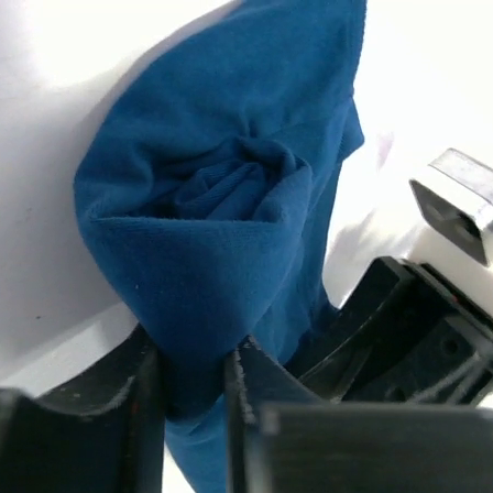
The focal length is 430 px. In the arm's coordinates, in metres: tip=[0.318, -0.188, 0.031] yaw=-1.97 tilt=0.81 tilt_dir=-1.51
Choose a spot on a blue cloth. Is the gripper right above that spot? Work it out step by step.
Blue cloth: at (208, 175)
Going straight down, the gripper lands at: (159, 288)
Gap right in the image ≈ 0.012 m
Gap up in the image ≈ 0.046 m
Image right, in the arm's axes = (cos(yaw), sin(yaw)) = (cos(-1.97), sin(-1.97)) = (-0.389, -0.921)
Image up, in the arm's axes = (-sin(yaw), cos(yaw)) = (0.921, -0.389)
Move = gap right × image right + gap up × image up = 0.012 × (-0.389, -0.921) + 0.046 × (0.921, -0.389) = (0.038, -0.029) m
Target = tip + move = (0.318, -0.188) + (0.038, -0.029) = (0.356, -0.217) m
Length of the move = √(0.038² + (-0.029)²) = 0.048 m
Lined up (within 0.02 m)? 0.048 ≥ 0.02, so no
